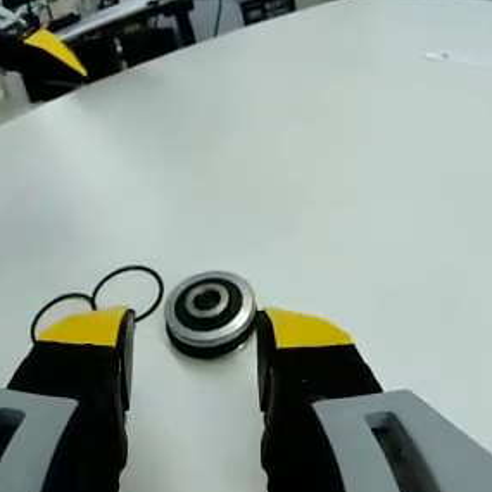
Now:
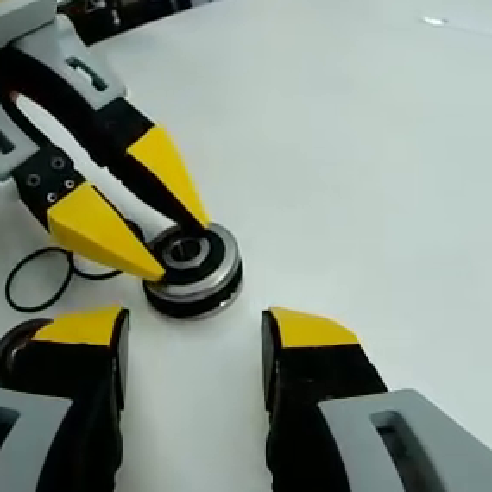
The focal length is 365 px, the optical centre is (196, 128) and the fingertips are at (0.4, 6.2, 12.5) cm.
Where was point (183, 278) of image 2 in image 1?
[203, 325]
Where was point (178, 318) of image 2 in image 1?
[197, 360]
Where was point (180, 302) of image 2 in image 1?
[199, 347]
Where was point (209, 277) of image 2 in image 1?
[227, 325]
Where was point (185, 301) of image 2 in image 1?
[204, 345]
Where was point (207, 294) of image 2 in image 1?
[225, 340]
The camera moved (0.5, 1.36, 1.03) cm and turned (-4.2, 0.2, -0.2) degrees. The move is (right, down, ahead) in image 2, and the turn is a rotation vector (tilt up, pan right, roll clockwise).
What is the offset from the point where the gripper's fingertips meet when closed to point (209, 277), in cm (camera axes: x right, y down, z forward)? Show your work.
Same point in image 1: (227, 325)
Lens distortion: too large to triangulate
Depth by eye ≈ 13.3 cm
Right of the camera ≈ 0.5 cm
Down from the camera ≈ 5.7 cm
Offset = (right, down, depth) - fingertips = (0.5, 5.7, 13.3) - (0.4, 6.2, 12.5) = (0.1, -0.5, 0.8) cm
Between the fingers? maybe
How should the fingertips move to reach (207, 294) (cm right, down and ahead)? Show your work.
Same point in image 1: (225, 340)
Lens distortion: too large to triangulate
Depth by eye ≈ 13.1 cm
Right of the camera ≈ 0.4 cm
Down from the camera ≈ 6.4 cm
Offset = (right, down, depth) - fingertips = (0.4, 6.4, 13.1) - (0.4, 6.2, 12.5) = (0.0, 0.2, 0.6) cm
Between the fingers? maybe
